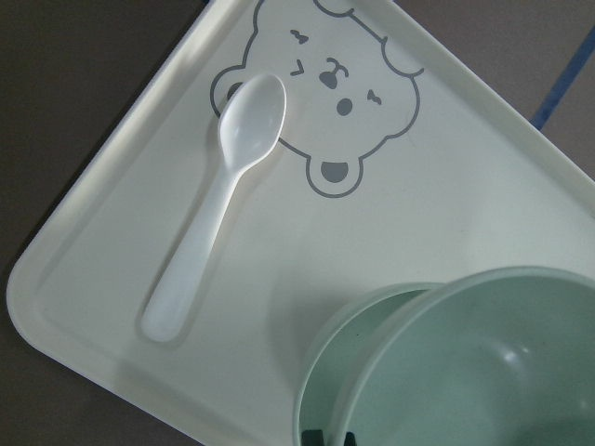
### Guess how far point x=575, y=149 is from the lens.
28.5 cm

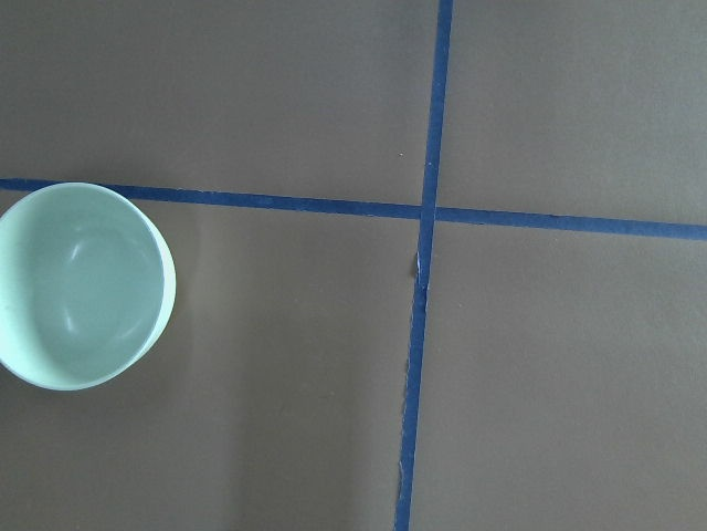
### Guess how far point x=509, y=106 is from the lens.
36.7 cm

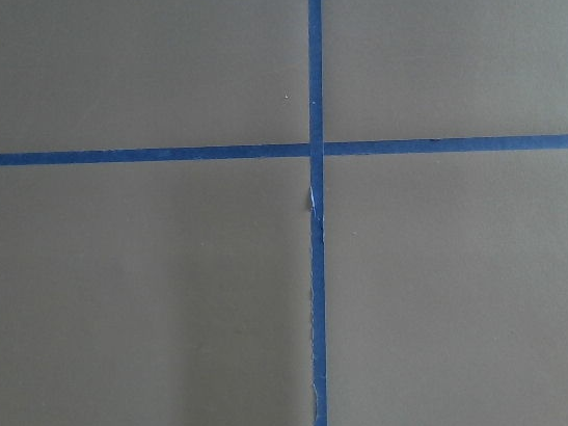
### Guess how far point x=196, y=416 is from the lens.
37.7 cm

